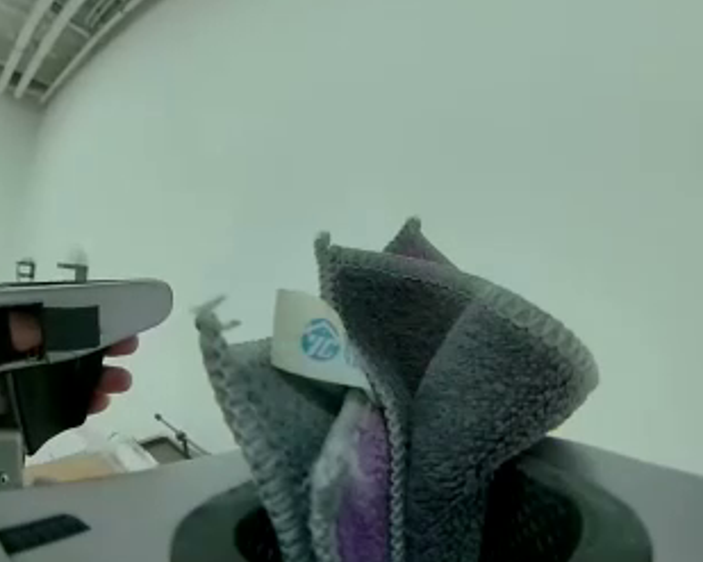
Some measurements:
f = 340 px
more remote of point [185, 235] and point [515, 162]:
Point [185, 235].
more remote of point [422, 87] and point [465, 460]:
Point [422, 87].
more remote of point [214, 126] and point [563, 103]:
Point [214, 126].
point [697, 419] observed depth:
12.5 inches.
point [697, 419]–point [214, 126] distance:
48.4 inches.
